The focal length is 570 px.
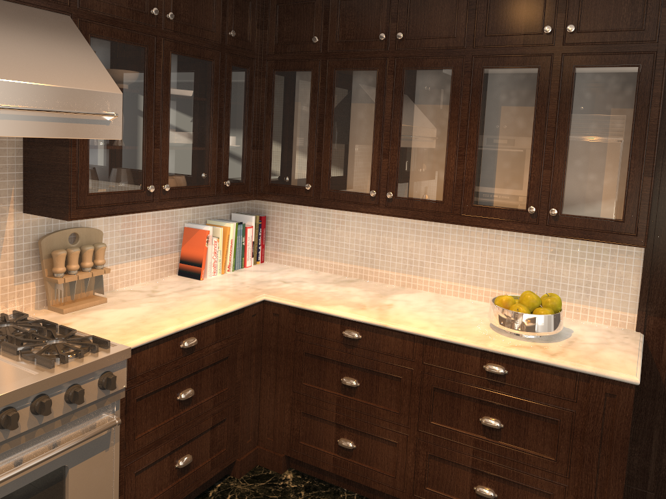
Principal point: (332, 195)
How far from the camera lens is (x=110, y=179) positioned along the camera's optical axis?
2419mm

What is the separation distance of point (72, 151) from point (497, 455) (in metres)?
2.12

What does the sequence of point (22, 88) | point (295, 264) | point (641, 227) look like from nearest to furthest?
point (22, 88)
point (641, 227)
point (295, 264)

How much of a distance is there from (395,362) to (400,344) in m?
0.09

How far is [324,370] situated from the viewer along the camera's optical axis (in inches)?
110

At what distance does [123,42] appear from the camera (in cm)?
240

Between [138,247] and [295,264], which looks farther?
[295,264]

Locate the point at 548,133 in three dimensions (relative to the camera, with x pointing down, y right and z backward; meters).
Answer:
(-0.27, 0.94, -2.49)

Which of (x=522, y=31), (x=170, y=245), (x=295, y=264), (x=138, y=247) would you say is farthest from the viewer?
(x=295, y=264)

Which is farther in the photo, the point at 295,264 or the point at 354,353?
the point at 295,264

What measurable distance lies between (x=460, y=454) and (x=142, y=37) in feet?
7.42

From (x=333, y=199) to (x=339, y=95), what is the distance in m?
0.55

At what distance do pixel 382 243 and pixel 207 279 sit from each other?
99cm

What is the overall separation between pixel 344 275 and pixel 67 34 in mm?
1972

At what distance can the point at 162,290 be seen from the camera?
2.88 m

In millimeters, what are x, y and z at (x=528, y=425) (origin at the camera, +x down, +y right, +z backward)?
(931, 791, -2323)

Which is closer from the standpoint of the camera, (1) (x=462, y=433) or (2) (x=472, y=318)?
(1) (x=462, y=433)

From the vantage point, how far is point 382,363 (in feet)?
8.60

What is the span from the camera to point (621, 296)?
2664mm

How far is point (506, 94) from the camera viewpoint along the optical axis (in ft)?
8.45

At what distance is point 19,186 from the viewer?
93.7 inches

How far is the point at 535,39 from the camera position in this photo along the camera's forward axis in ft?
8.19

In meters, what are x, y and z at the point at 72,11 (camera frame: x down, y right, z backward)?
(-0.70, -0.99, -2.19)
